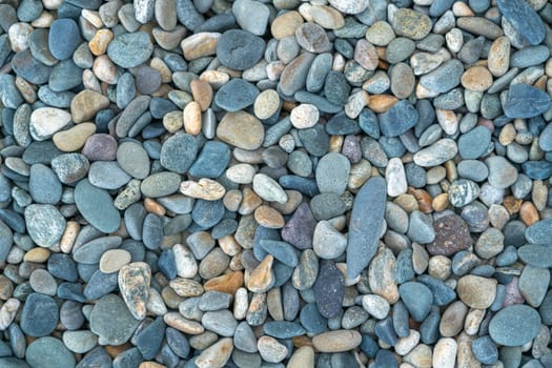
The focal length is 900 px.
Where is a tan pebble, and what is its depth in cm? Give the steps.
Pixel: (336, 341)
Opposite edges: (312, 343), (361, 339)
Apparent size = sqrt((361 - 312)^2 + (343 - 339)^2) = 49 px
Real size ≈ 3.5 cm
Depth = focal length * real size / apparent size = 900 * 3.5 / 49 = 64.3 cm
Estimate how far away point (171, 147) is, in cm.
66.2
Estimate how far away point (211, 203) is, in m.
0.665
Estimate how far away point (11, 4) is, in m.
0.693
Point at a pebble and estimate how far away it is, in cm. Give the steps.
Pixel: (365, 225)
Opposite edges: (353, 278), (376, 178)
Apparent size = sqrt((376 - 353)^2 + (278 - 178)^2) = 103 px
Real size ≈ 7.5 cm
Depth = focal length * real size / apparent size = 900 * 7.5 / 103 = 65.5 cm
